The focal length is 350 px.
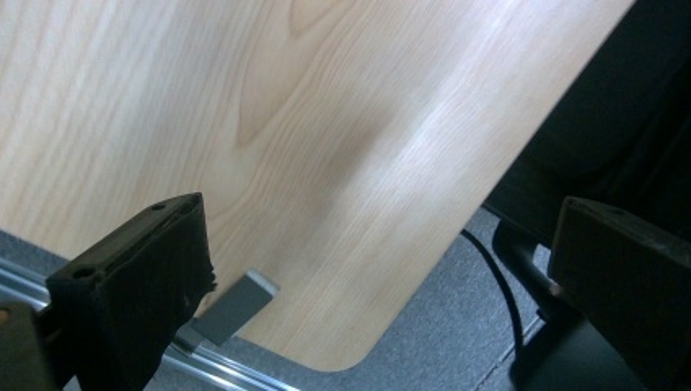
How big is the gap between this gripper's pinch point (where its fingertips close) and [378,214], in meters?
0.072

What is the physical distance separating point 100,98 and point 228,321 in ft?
0.418

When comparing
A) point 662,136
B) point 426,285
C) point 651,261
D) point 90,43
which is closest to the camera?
point 651,261

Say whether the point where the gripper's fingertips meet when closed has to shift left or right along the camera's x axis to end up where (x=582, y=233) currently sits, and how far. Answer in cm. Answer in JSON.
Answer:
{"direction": "right", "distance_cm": 4.5}

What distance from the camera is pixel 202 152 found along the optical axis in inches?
6.64

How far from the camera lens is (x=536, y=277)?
0.368m

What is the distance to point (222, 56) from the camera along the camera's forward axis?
156mm

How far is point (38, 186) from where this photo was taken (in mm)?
169

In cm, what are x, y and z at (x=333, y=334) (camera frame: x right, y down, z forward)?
(-0.6, 8.1, 20.5)

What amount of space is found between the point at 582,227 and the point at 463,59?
109 millimetres

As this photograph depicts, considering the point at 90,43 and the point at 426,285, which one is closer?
the point at 90,43

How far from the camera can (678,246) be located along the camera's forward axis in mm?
66

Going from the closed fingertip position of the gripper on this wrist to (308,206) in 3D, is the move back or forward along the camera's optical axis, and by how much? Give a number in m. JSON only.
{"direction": "forward", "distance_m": 0.068}

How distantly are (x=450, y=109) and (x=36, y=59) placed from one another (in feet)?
0.614

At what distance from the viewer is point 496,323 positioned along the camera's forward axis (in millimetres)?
921

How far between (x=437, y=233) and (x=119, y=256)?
157 mm

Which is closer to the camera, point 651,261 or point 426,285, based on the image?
point 651,261

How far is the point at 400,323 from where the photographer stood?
2.921 ft

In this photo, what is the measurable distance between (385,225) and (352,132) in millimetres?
52

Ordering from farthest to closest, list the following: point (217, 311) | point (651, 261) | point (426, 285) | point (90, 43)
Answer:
point (426, 285)
point (217, 311)
point (90, 43)
point (651, 261)

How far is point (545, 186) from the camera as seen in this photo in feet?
1.075

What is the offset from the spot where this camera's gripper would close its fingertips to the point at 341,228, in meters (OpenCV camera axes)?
(-0.012, 0.011, 0.073)

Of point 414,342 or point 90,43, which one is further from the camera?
point 414,342

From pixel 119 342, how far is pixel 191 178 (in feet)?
0.400

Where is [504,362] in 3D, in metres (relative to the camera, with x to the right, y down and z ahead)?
(0.438, 0.458, 0.956)

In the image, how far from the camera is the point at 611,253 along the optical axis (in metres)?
0.074

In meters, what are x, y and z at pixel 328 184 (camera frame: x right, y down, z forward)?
(-0.008, -0.005, 0.178)
